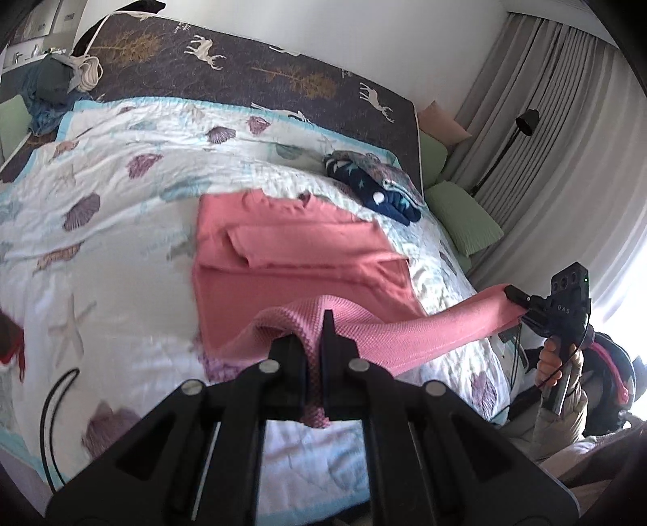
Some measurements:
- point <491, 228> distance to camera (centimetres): 108.4
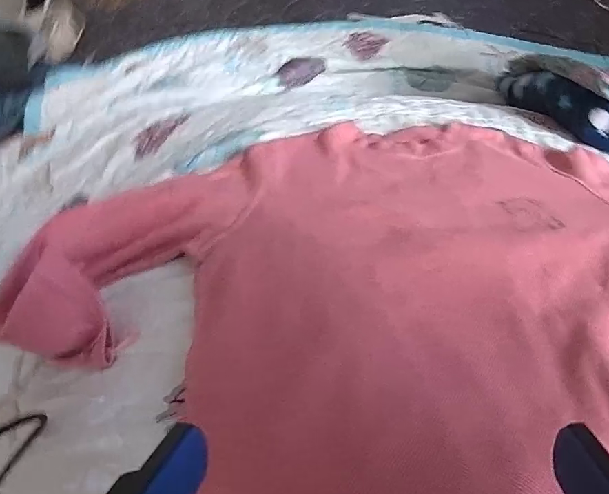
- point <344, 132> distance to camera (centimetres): 42.7
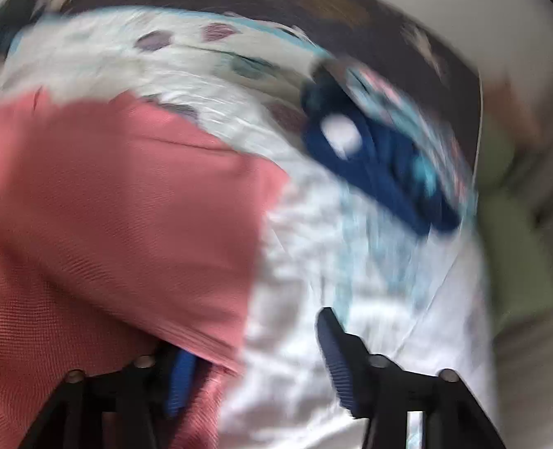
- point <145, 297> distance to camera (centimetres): 9.6
